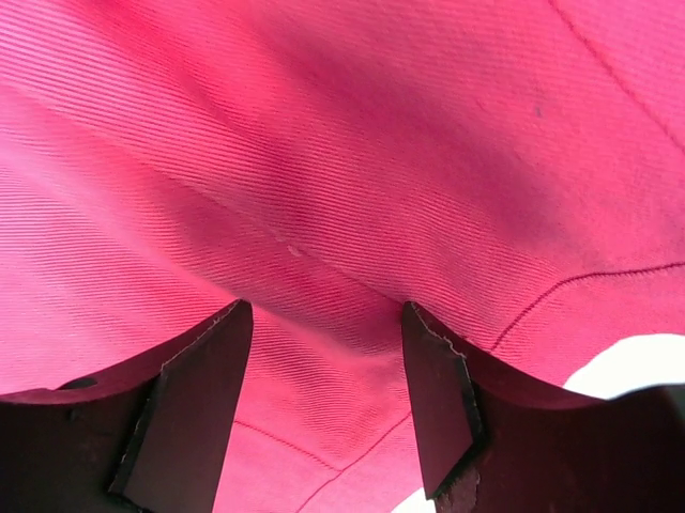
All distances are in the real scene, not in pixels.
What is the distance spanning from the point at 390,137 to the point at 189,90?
0.060m

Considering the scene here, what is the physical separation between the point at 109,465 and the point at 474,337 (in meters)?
0.125

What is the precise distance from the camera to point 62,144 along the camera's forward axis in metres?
0.125

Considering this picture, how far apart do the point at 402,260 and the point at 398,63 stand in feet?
0.199

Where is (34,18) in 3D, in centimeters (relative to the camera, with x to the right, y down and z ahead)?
(-8.1, -6.4, 10.9)

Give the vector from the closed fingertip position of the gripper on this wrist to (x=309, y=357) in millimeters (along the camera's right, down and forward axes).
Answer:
(-7, 21, 16)

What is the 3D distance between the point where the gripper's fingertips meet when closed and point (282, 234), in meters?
0.031

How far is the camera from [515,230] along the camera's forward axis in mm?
139

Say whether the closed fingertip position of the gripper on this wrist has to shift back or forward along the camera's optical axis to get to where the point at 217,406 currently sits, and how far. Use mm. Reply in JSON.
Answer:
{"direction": "back", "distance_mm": 38}

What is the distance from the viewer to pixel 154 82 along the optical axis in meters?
0.117

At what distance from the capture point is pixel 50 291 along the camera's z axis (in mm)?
154

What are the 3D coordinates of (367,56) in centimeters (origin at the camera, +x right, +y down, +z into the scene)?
(0.7, -5.6, 11.3)

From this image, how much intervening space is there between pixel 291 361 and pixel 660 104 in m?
0.147

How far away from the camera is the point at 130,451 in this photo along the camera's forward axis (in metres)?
0.066

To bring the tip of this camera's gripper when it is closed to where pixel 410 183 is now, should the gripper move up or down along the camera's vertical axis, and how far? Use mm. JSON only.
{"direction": "up", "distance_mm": 42}

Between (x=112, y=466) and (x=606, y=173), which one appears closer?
(x=112, y=466)

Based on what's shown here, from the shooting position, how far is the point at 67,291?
0.154 m

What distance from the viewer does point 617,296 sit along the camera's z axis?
148mm

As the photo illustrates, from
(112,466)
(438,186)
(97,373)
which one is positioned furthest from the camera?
(438,186)

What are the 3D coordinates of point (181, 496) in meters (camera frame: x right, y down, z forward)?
(-0.034, 0.050, 0.088)

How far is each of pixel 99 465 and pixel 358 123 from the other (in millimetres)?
104

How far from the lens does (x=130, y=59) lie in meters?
0.115

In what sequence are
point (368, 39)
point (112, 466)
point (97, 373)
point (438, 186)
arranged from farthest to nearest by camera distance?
1. point (438, 186)
2. point (368, 39)
3. point (97, 373)
4. point (112, 466)

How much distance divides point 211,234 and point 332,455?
0.121 m

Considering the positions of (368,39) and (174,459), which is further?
(368,39)

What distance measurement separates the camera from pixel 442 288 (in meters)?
0.147

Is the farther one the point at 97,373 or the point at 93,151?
the point at 93,151
